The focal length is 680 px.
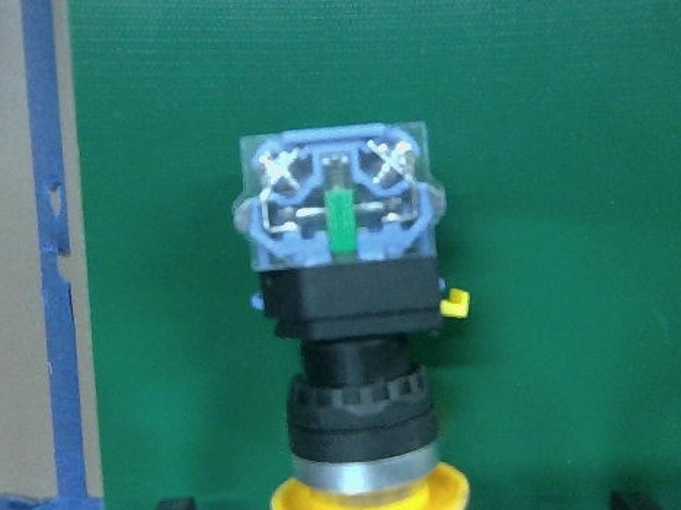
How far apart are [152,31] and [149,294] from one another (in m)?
0.054

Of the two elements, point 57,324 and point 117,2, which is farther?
point 57,324

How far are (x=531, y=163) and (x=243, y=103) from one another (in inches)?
2.37

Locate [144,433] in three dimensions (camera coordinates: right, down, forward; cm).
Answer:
(-4.3, 4.0, 15.0)

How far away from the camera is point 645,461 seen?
14.4cm

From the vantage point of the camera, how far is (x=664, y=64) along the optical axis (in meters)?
0.134

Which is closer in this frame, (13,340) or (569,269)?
(569,269)

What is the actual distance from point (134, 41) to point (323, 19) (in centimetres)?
3.9

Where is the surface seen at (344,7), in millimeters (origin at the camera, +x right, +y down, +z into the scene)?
(1, -50, 137)

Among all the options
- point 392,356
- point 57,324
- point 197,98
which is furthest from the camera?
point 57,324

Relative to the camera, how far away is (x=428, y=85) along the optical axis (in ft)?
0.451

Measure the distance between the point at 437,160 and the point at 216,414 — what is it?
7.3 centimetres

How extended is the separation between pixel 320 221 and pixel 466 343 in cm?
4.5

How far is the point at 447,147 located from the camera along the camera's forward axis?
139 millimetres

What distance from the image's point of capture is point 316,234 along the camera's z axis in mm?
121

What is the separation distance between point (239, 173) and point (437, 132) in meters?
0.042

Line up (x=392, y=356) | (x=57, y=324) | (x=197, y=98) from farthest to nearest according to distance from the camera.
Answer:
(x=57, y=324)
(x=197, y=98)
(x=392, y=356)

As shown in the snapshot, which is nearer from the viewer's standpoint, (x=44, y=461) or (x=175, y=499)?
(x=175, y=499)

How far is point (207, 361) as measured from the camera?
0.484 ft

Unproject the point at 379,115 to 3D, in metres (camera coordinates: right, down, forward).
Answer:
(0.008, -0.029, 0.139)

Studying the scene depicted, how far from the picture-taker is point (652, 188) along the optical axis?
0.137 meters

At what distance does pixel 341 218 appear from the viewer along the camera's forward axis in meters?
0.120

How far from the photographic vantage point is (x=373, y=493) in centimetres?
11.7
